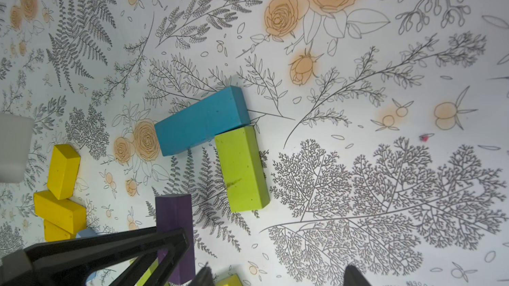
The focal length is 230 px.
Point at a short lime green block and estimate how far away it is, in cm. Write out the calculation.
Position in the image: (236, 144)
Opposite edges: (233, 130), (251, 210)
Span in pixels = √((251 - 233)² + (210 - 130)²) = 82 px
Real span ≈ 6.0 cm
Depth = focal length · real span / span in pixels = 230 · 6.0 / 82 = 16.8 cm
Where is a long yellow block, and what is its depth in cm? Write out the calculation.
Position in the image: (63, 212)
Opposite edges: (53, 223), (66, 199)
Span in pixels = √((66 - 53)² + (223 - 199)²) = 27 px
Real span ≈ 3.6 cm
Depth = focal length · real span / span in pixels = 230 · 3.6 / 27 = 30.7 cm
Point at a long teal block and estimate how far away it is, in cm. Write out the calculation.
Position in the image: (218, 114)
Opposite edges: (194, 103), (209, 139)
Span in pixels = √((209 - 194)² + (139 - 103)²) = 39 px
Real span ≈ 3.0 cm
Depth = focal length · real span / span in pixels = 230 · 3.0 / 39 = 17.7 cm
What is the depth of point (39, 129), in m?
0.320
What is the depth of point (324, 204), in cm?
17.0
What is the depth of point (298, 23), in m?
0.163
